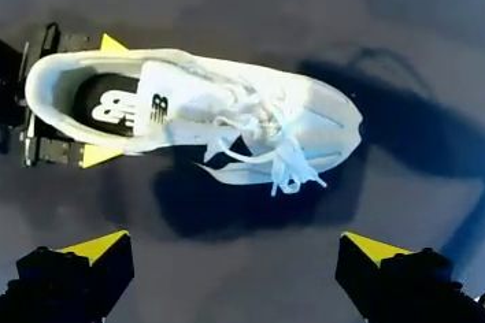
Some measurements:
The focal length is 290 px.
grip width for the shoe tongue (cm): 6
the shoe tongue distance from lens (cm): 19
